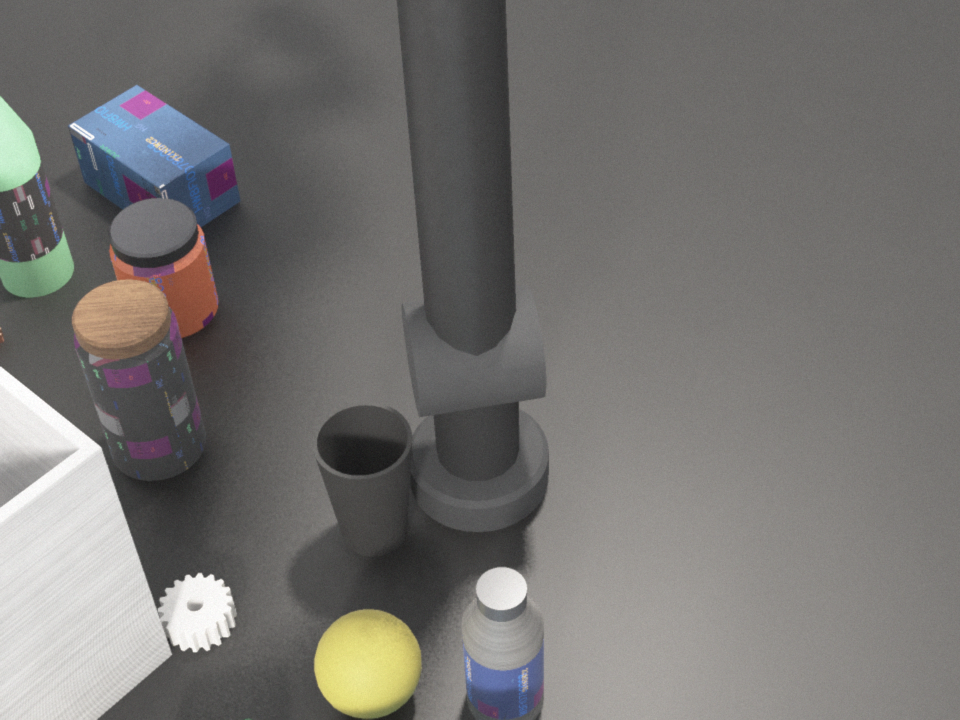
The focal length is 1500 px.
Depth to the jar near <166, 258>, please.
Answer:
approximately 1142 mm
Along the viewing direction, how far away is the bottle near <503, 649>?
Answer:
approximately 897 mm
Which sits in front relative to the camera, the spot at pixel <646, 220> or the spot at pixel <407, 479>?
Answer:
the spot at pixel <407, 479>
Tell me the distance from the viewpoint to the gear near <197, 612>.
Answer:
approximately 1007 mm
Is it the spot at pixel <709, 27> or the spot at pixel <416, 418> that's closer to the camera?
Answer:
the spot at pixel <416, 418>
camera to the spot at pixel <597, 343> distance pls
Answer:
approximately 1190 mm
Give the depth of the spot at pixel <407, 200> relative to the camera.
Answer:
approximately 1313 mm
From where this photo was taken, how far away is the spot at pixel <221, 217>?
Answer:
approximately 1305 mm
